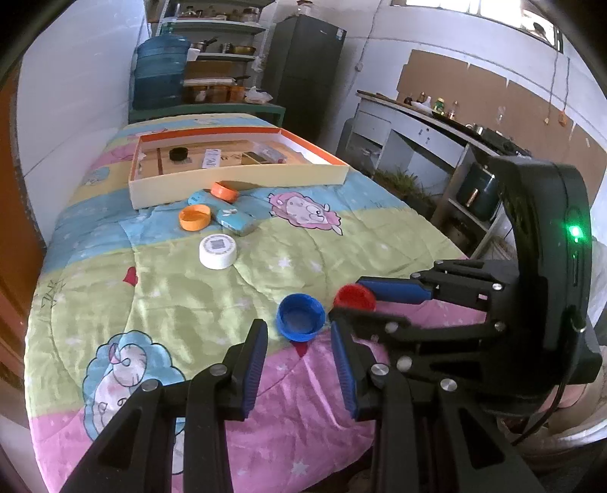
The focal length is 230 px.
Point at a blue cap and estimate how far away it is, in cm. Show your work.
Pixel: (300, 317)
Edge pixels: (286, 337), (313, 297)
Size in pixels = sqrt((313 - 286)^2 + (337 - 297)^2) = 48 px
Actual size: about 3.1 cm
Distance = focal length * actual size / size in pixels = 230 * 3.1 / 48 = 14.9 cm
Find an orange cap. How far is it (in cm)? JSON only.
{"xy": [194, 218], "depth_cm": 19.7}
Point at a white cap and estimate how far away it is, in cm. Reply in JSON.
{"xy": [218, 248], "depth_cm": 16.9}
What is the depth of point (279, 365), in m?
0.127
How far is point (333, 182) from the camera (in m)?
0.334
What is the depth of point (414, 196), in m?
1.233
